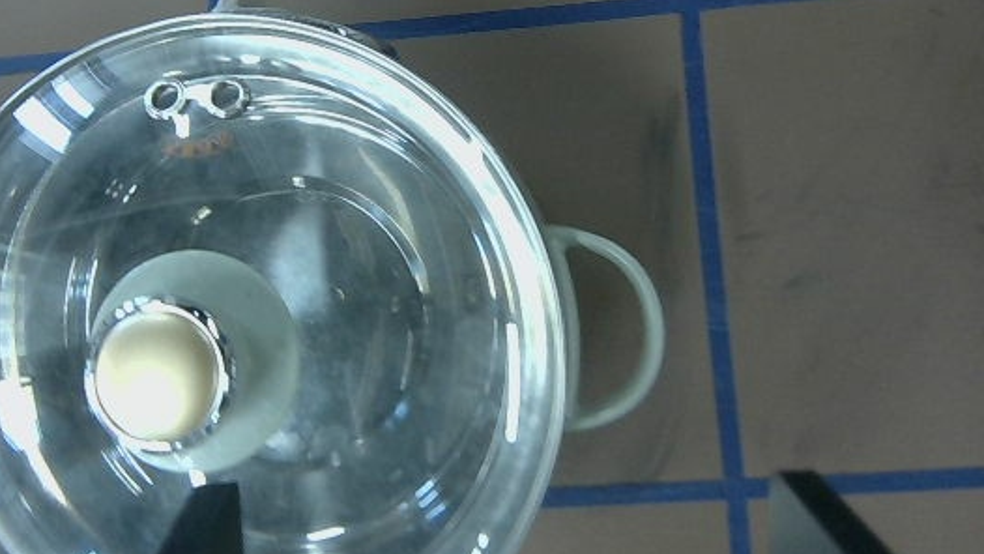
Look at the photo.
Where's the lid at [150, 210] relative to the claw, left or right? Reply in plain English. Relative to the end effector, the lid at [150, 210] falls on the left.
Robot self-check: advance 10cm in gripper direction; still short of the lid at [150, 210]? Yes.
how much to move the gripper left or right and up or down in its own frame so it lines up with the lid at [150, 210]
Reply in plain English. The in-plane displacement from the gripper axis to the lid at [150, 210] amounts to 13.7cm left and 2.2cm up.
